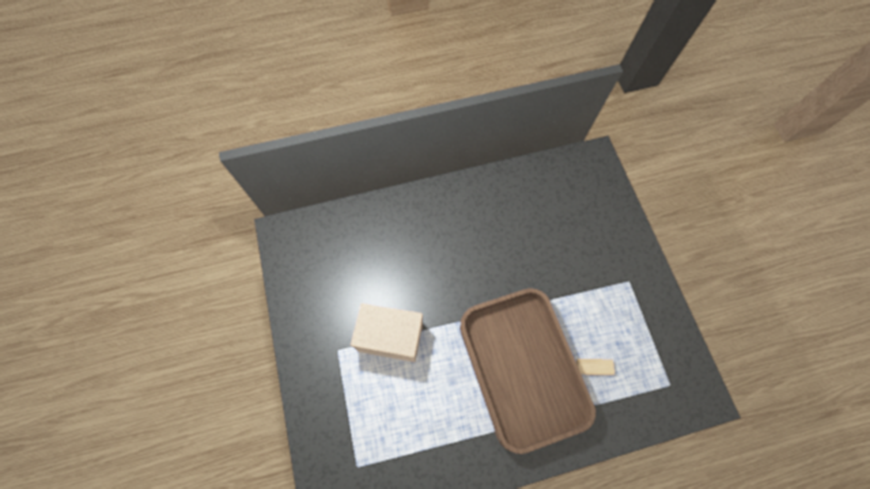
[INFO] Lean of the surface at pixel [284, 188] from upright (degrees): 0
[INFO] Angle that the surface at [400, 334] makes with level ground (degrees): 0
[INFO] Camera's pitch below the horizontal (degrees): 70
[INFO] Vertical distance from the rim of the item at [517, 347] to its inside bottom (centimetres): 3.2
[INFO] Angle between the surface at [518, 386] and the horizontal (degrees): 0
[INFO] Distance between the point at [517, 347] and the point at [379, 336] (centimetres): 26.7
